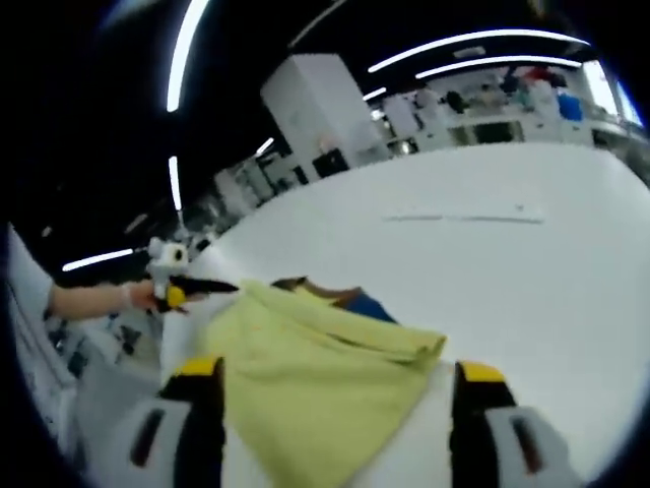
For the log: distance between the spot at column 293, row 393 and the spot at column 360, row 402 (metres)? About 0.068 meters apart.
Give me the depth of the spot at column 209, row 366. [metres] Close to 0.086 meters.
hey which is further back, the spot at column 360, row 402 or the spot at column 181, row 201 I'd go with the spot at column 181, row 201.
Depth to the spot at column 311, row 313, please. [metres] 0.238 meters, roughly.
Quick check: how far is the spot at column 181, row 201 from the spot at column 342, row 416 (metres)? Estimated: 5.956 meters.
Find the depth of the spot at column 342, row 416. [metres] About 0.136 meters from the camera.
